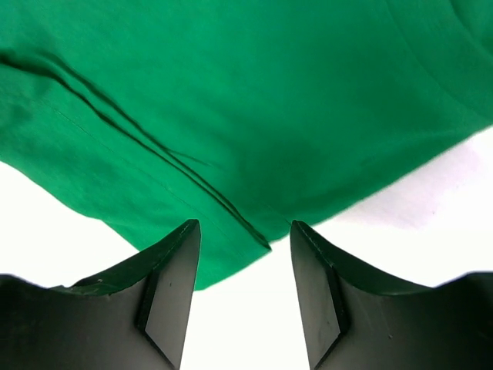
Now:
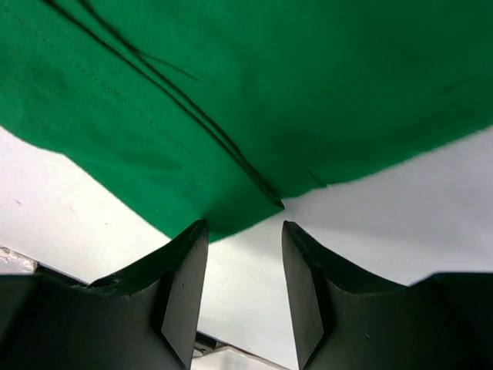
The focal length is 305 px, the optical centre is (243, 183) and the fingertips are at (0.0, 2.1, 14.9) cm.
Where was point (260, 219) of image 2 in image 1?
[253, 259]
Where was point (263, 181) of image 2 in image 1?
[255, 230]
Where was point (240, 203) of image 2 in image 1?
[238, 249]
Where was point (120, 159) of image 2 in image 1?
[147, 221]
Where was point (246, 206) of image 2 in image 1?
[242, 250]
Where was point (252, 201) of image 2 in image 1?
[246, 245]
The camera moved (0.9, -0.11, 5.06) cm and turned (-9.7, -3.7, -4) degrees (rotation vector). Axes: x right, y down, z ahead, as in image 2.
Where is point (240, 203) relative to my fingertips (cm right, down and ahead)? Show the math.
Same point in image 1: (238, 249)
Lens distortion: small
Corrected for the turn = (238, 249) rotated by (9.7, 3.7, 4) degrees = (255, 197)
Shift in x = 255 - 240 = 15 px
Pixels from centre = 255 - 243 = 12 px
Depth = (focal length * move right - pixels from centre * move ahead) / shift = (305 * 0.9 - 12 * 5.06) / 15 = (274.5 - 60.72) / 15 = 213.78 / 15 = 14.3 cm
Right of the camera = (x - centre x) * depth / focal length = (240 - 243) * 14.3 / 305 = -0.1 cm
Down from the camera = (y - centre y) * depth / focal length = (203 - 183) * 14.3 / 305 = 0.9 cm
From the fingertips = (right, down, depth) - fingertips = (-0.1, 0.9, 14.3) - (0.0, 2.1, 14.9) = (-0.1, -1.2, -0.6) cm
Between the fingers? maybe
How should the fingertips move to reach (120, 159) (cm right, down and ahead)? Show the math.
Same point in image 1: (147, 221)
Lens distortion: small
Corrected for the turn = (147, 221) rotated by (9.7, 3.7, 4) degrees = (168, 163)
Shift in x = 168 - 120 = 48 px
Pixels from centre = 168 - 243 = -75 px
Depth = (focal length * move right - pixels from centre * move ahead) / shift = (305 * 0.9 - (-75) * 5.06) / 48 = (274.5 - (-379.5)) / 48 = 654 / 48 = 13.6 cm
Right of the camera = (x - centre x) * depth / focal length = (120 - 243) * 13.6 / 305 = -5.5 cm
Down from the camera = (y - centre y) * depth / focal length = (159 - 183) * 13.6 / 305 = -1.1 cm
From the fingertips = (right, down, depth) - fingertips = (-5.5, -1.1, 13.6) - (0.0, 2.1, 14.9) = (-5.5, -3.2, -1.3) cm
Between the fingers? no
